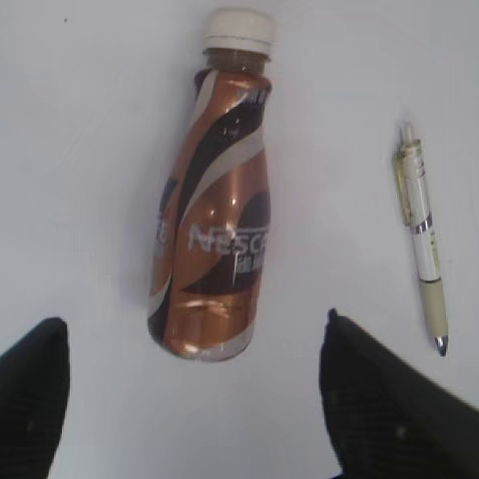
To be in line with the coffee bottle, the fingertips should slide 1.0 cm to the right.
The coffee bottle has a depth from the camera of 22.4 cm.
